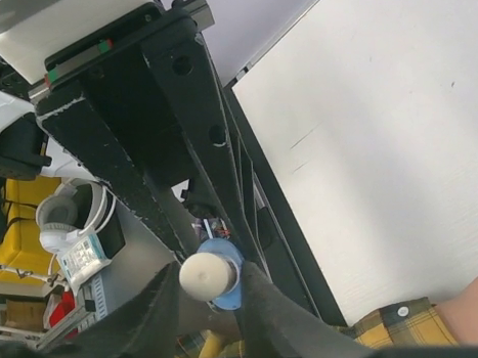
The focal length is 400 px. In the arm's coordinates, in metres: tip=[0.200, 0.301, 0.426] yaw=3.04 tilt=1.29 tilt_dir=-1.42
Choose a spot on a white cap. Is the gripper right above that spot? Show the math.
White cap: at (208, 274)
Going straight down, the gripper lands at: (446, 320)
Error right in the picture ≈ 0.018 m, after correcting for the viewing angle (in raw pixels, the point is left of the landing spot)
Error up in the picture ≈ -0.007 m, after correcting for the viewing angle (in raw pixels, the point is above the landing spot)
Picture right, in the arm's axes = (cos(yaw), sin(yaw)) = (cos(3.04), sin(3.04)) = (-0.995, 0.101)
Picture up, in the arm's axes = (-sin(yaw), cos(yaw)) = (-0.101, -0.995)
Move = error right · picture right + error up · picture up = 0.018 · (-0.995, 0.101) + (-0.007) · (-0.101, -0.995) = (-0.017, 0.009) m
New position = tip + move = (0.200, 0.301) + (-0.017, 0.009) = (0.183, 0.310) m
Distance to move = √((-0.017)² + 0.009²) = 0.019 m
Lined up (within 0.02 m)? 0.019 < 0.02, so yes
